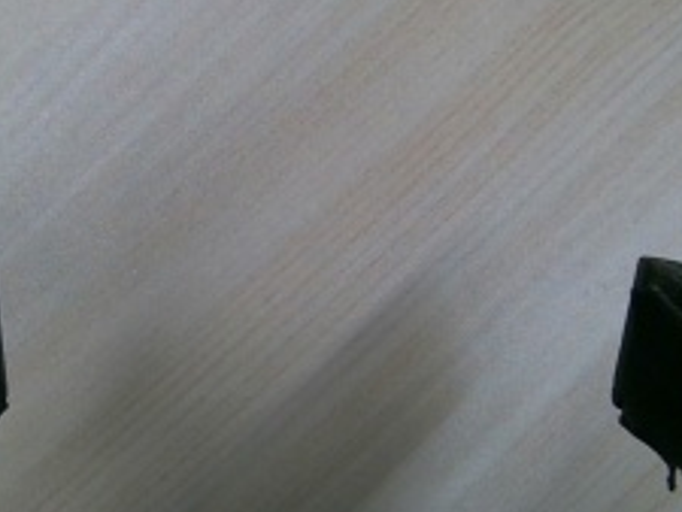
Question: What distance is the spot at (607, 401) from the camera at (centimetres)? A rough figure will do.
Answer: 14 centimetres

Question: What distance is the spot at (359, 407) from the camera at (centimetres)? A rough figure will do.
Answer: 13 centimetres

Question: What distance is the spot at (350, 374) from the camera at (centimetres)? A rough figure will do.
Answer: 13 centimetres

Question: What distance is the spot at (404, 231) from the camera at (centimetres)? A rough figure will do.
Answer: 14 centimetres

